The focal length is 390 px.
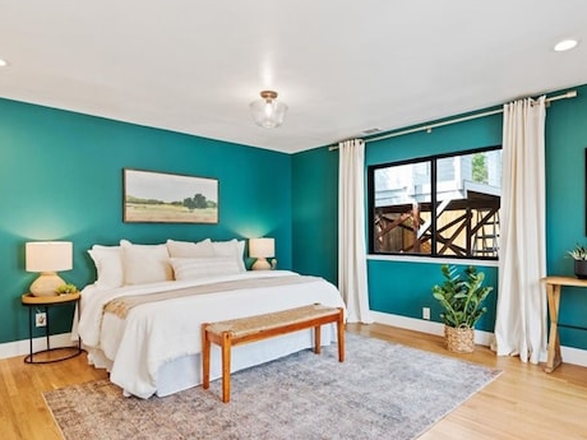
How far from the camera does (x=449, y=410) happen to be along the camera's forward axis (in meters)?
2.39

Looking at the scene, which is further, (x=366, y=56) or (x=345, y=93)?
(x=345, y=93)

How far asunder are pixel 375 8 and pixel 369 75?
0.94 metres

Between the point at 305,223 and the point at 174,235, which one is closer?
the point at 174,235

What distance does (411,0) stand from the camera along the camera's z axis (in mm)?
2075

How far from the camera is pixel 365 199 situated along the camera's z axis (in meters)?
4.98

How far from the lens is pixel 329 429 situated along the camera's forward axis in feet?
7.26

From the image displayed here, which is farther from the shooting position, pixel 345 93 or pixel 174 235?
pixel 174 235

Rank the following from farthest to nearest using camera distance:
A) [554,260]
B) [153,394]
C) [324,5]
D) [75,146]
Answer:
[75,146], [554,260], [153,394], [324,5]

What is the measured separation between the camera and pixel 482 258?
388 cm

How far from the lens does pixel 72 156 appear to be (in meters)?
4.08

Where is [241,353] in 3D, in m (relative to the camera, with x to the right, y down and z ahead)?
(-0.42, 1.10, 3.19)

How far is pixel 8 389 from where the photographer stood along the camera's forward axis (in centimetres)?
290

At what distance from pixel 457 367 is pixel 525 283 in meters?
0.96

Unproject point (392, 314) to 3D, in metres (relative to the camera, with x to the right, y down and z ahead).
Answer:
(1.20, 1.14, 4.62)

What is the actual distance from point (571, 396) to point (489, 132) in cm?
244

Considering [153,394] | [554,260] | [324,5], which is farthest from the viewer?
[554,260]

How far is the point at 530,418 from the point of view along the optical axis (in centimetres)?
223

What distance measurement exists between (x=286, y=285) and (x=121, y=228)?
1.99 m

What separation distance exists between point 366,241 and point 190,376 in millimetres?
2801

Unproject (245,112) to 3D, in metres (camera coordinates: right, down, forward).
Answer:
(-0.47, -1.08, 4.04)

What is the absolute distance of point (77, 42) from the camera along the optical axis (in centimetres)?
264

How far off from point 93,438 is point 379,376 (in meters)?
1.94
